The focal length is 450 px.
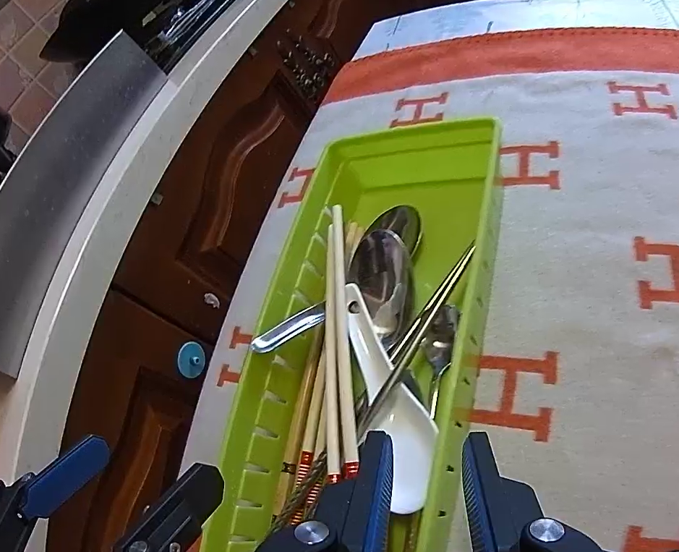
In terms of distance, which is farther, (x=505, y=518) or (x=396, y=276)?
(x=396, y=276)

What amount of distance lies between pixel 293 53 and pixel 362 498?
24.66 inches

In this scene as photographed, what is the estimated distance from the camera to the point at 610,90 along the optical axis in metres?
0.264

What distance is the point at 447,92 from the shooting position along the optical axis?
343 mm

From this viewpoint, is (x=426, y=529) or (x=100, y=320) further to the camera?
(x=100, y=320)

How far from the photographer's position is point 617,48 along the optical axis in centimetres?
28.4

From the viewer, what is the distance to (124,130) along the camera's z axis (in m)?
0.415

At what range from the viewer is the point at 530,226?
9.46 inches

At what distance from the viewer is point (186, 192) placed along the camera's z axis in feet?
1.457

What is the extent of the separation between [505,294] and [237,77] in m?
0.430

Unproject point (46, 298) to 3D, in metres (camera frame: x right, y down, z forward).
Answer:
(-0.263, 0.009, 0.331)

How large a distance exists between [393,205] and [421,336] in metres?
0.114

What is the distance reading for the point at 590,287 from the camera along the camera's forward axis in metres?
0.203

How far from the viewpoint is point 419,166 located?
28.5cm

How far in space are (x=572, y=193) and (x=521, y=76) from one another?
138mm

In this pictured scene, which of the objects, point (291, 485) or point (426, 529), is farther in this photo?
point (291, 485)

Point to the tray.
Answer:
[478,307]

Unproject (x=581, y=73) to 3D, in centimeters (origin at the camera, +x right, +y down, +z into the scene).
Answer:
(17.9, -16.8, 28.6)
